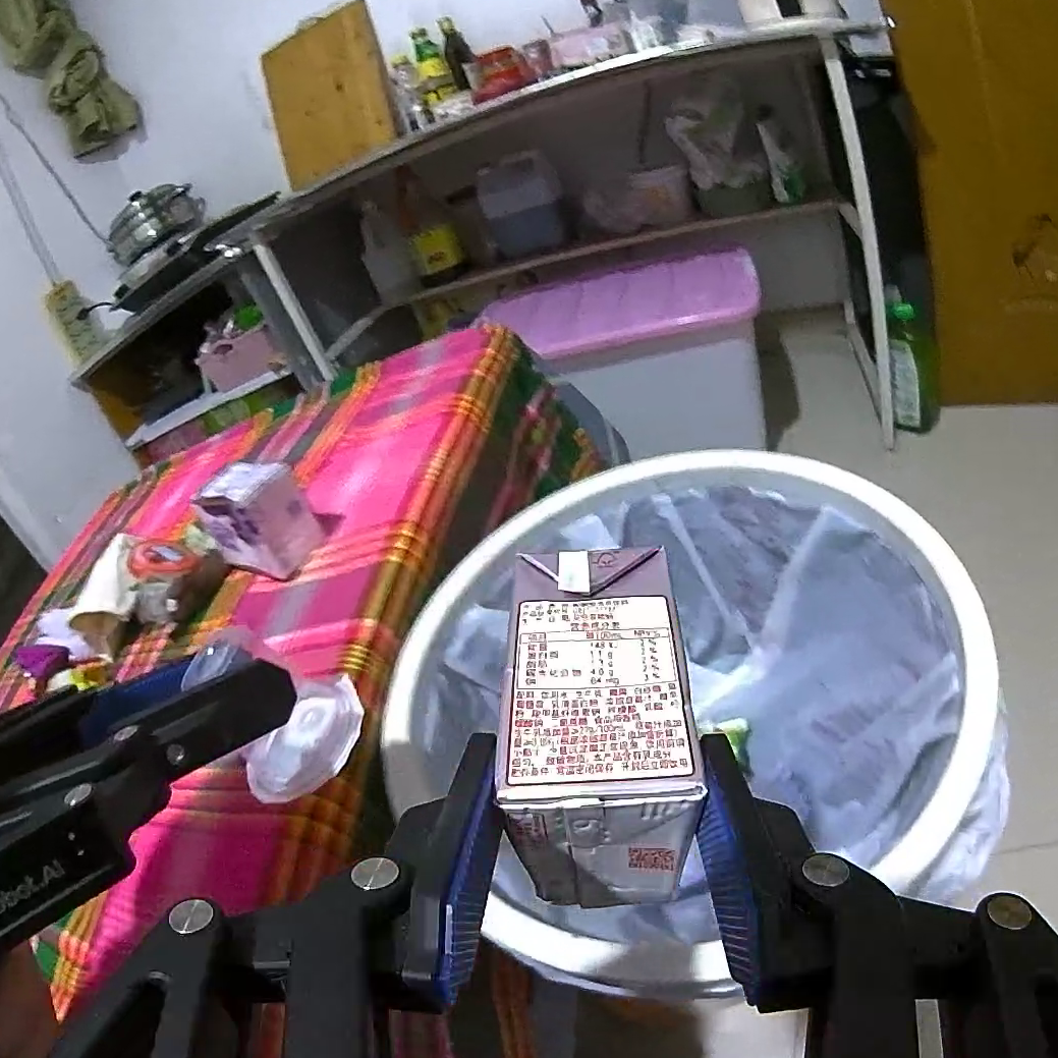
Prompt: What is the length of the small carton seen at x=599, y=766 at its widest or tallest, whichever is longer (inches)? Leave out the unit.
Response: 3.3

Prompt: Planning a pinch grasp: is the small carton seen at x=599, y=766 narrower than the 2 inches finger gap? Reply YES or NO.
Response: YES

Prompt: camera to the white round bin seen at x=645, y=967 distance pls
Report lengths in inches. Leave out the unit.
Response: 6.2

Prompt: What's the camera's distance to the small carton seen at x=599, y=766 (inches)? Leave out the unit.
Response: 4.3

